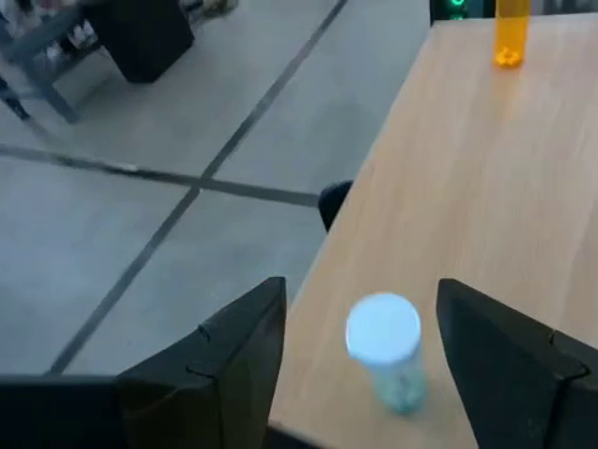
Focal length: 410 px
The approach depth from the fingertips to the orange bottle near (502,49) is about 9.6 in.
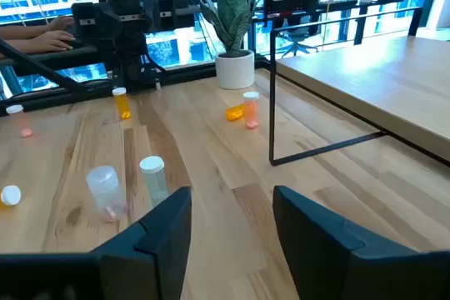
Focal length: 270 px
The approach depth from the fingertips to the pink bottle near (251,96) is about 14.3 in.
